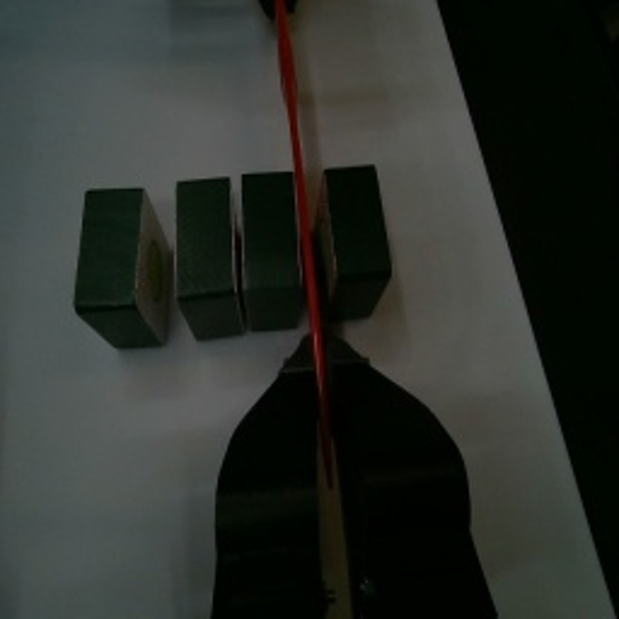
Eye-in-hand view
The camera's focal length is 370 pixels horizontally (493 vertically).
(1) Could you estimate how far pixel x=218, y=136 is from the camera? [inches] Use a full sentence.
Solution: The depth at pixel x=218, y=136 is 7.3in.
(2) When you look at this photo, can you tell me which of the two, pixel x=85, y=78 or the toy sushi roll seen at x=213, y=255, is positioned farther away from the camera that took it? Use a full sentence.
Solution: Between pixel x=85, y=78 and the toy sushi roll seen at x=213, y=255, the greater distance from the camera belongs to pixel x=85, y=78.
(3) Which one is deeper in the image, pixel x=88, y=470 or pixel x=397, y=475? Use a full sentence.
Solution: Comparing how far pixel x=397, y=475 and pixel x=88, y=470 are from the camera, the farther is pixel x=88, y=470.
(4) From the camera's point of view, is pixel x=487, y=458 or pixel x=252, y=54 farther away? Use a full sentence.
Solution: Of pixel x=252, y=54 and pixel x=487, y=458, the more remote from the camera is pixel x=252, y=54.
(5) How far into the scene is pixel x=42, y=107, counting from the camera? [inches] Use a full sentence.
Solution: Relative to the camera, pixel x=42, y=107 sits at a depth of 7.3in.
